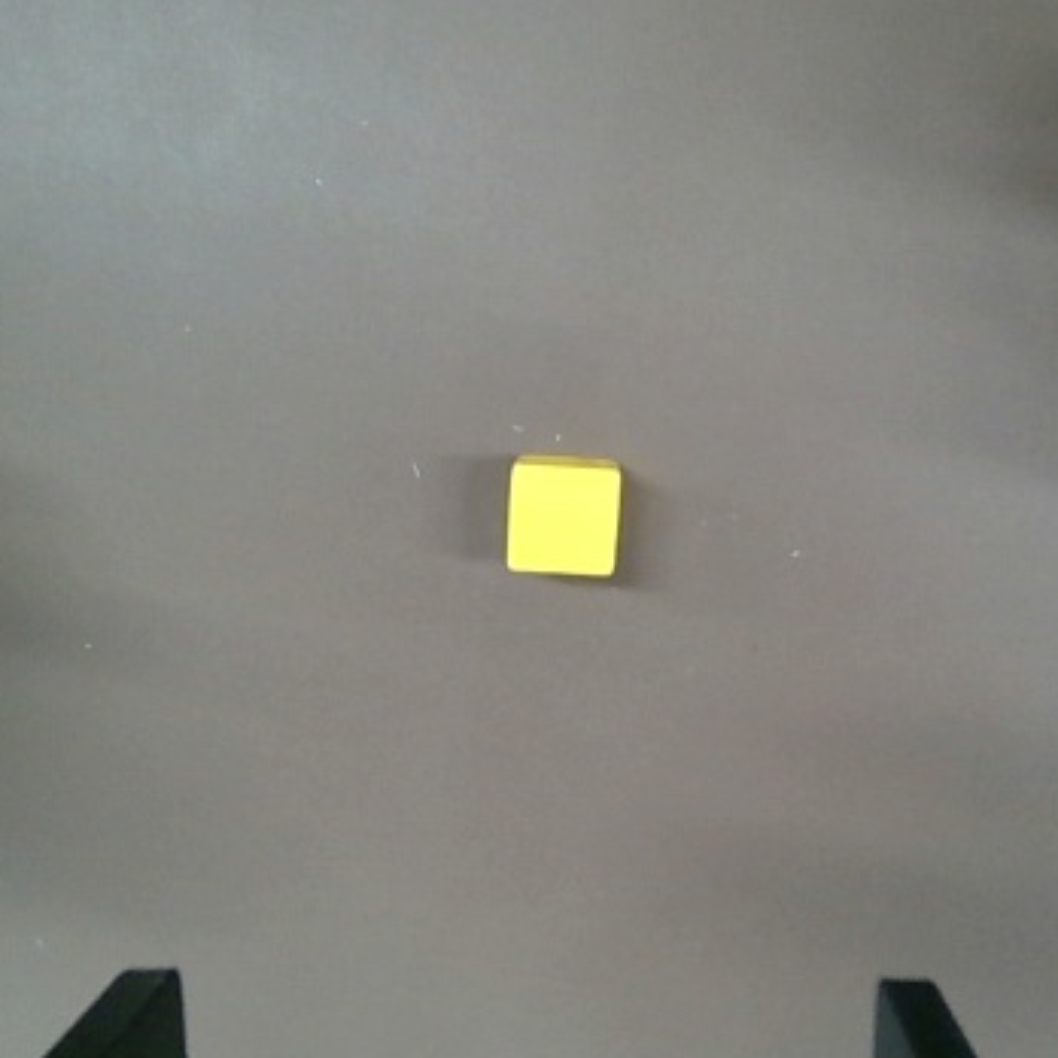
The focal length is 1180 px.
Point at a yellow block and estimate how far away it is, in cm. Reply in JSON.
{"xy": [560, 515], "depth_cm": 53.6}
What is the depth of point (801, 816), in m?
0.618
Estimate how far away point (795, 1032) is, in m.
0.643
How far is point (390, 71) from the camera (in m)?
0.542
